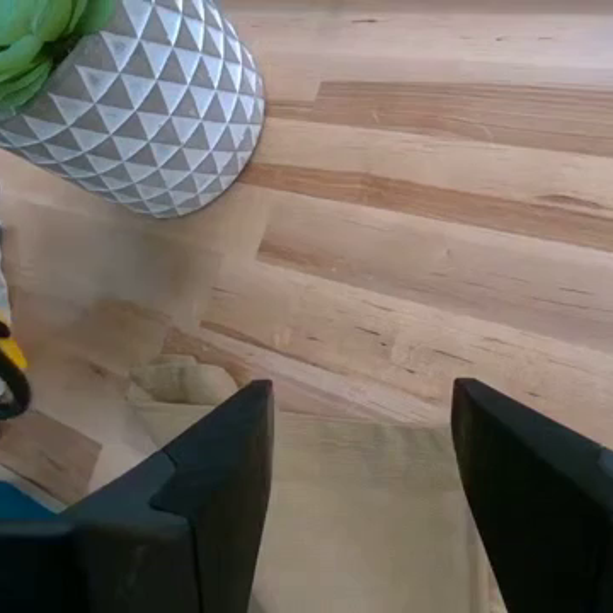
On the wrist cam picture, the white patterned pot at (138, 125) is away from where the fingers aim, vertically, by 4.5 centimetres up.
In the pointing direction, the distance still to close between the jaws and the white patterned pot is 18.0 centimetres.
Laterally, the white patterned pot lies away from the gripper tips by 9.6 centimetres to the left.
